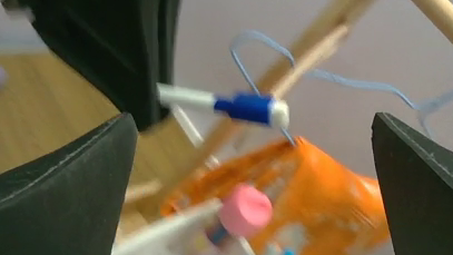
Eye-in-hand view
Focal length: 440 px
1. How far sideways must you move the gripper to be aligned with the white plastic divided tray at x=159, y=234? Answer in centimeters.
My estimate is 10.1 centimeters left.
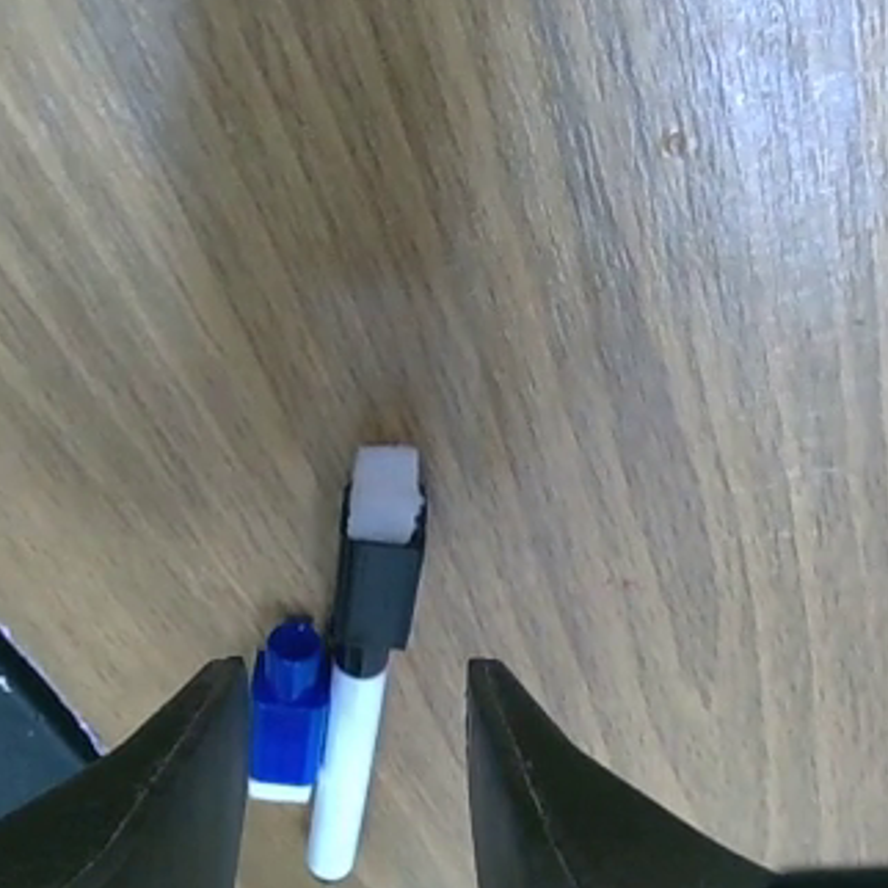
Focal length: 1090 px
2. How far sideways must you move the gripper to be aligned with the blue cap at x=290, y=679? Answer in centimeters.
My estimate is 1.1 centimeters left.
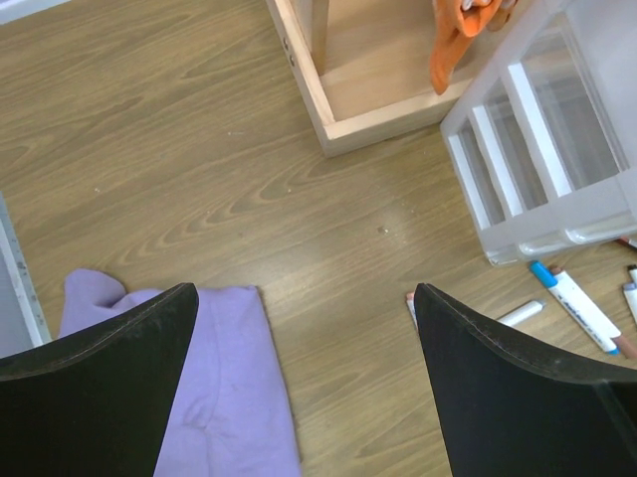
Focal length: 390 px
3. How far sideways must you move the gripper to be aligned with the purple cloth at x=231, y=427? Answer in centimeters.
My estimate is 7.6 centimeters left.
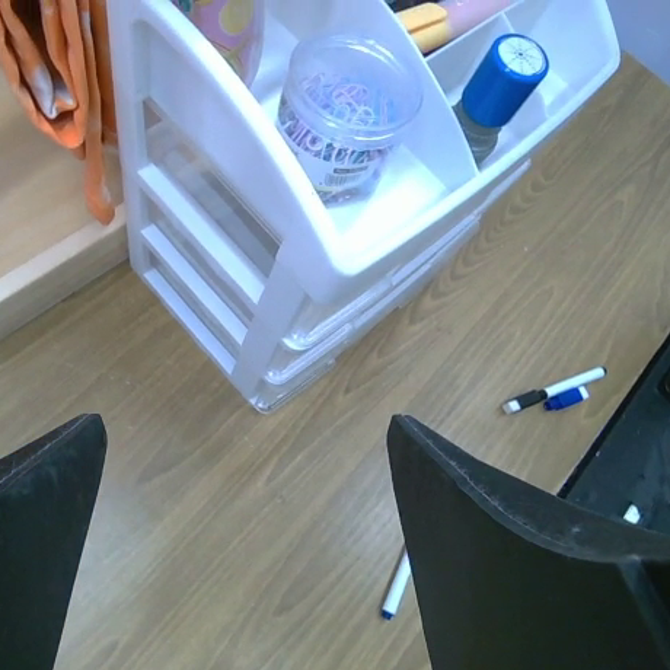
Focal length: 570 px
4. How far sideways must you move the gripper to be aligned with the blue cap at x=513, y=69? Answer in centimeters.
My estimate is 11.2 centimeters right.
